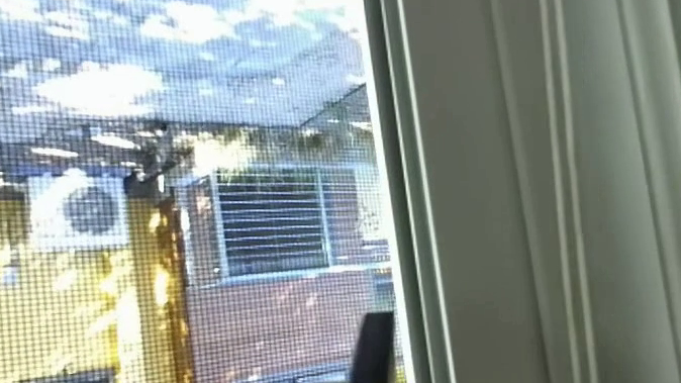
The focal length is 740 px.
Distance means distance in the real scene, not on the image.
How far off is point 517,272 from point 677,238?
0.048 metres

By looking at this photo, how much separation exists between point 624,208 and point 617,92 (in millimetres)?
36

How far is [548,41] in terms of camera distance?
0.237m

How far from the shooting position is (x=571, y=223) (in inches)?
8.97

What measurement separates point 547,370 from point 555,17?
0.113 metres

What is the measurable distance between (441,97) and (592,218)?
0.062 meters

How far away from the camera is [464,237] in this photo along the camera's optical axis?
21.4cm

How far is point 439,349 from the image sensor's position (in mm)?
211

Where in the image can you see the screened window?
(26, 301)

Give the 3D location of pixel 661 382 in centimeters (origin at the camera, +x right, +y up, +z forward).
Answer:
(9.6, -5.7, 21.0)

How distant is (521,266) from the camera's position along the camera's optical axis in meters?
0.219

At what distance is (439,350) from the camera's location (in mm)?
211

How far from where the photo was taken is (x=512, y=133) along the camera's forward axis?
0.227 metres

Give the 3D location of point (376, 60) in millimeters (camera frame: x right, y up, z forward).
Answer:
(12, 41, 234)

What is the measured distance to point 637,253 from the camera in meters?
0.217
